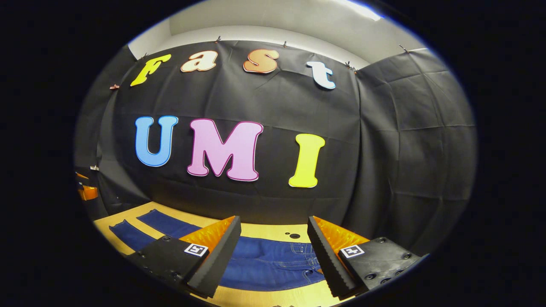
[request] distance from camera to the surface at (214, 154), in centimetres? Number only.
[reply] 80.7
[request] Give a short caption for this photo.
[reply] Open gripper over blue jeans on a table
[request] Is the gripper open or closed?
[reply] It is open
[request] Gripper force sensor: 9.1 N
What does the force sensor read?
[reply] The gripper force sensor reads 9.1 N.
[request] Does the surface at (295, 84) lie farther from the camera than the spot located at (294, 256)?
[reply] yes
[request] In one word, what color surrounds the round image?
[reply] Black
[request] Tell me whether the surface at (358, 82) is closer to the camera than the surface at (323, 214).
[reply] no
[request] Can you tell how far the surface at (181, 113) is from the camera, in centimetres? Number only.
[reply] 76.3
